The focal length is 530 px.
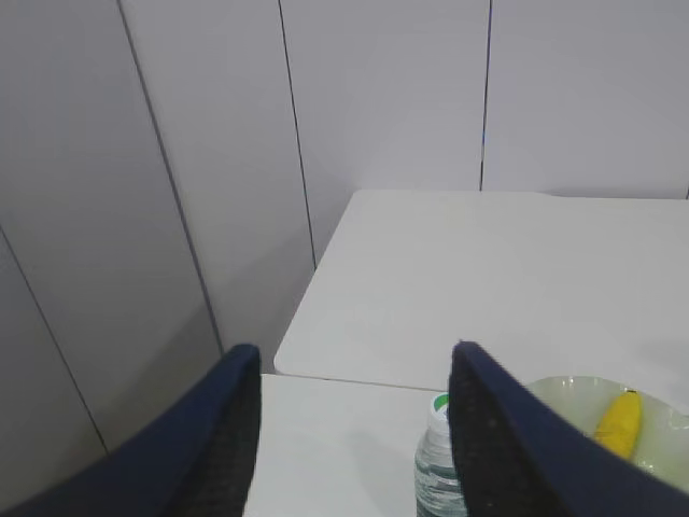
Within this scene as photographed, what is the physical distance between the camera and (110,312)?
112.9 centimetres

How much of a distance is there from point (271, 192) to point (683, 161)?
856mm

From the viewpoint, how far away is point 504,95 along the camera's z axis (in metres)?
1.031

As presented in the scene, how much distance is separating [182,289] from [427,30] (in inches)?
33.20

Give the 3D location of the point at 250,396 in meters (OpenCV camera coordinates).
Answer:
(-0.019, 0.031, 0.107)

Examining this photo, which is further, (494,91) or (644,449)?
(494,91)

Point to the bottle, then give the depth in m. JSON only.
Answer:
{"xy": [440, 474], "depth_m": 0.418}

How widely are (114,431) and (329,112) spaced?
0.843 metres

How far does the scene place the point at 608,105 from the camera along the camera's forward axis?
1006mm

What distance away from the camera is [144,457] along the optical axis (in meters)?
0.075

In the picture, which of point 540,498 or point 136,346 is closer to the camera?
point 540,498

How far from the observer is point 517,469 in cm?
7.9

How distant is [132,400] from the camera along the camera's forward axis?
1226mm

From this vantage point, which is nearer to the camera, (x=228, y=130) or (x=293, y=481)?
(x=293, y=481)

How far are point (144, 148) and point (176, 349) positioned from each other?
1.674ft

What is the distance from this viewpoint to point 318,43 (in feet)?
3.435

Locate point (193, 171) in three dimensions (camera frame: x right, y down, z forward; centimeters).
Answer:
(-36.0, -16.5, 126.1)

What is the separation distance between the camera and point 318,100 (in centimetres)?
110.9
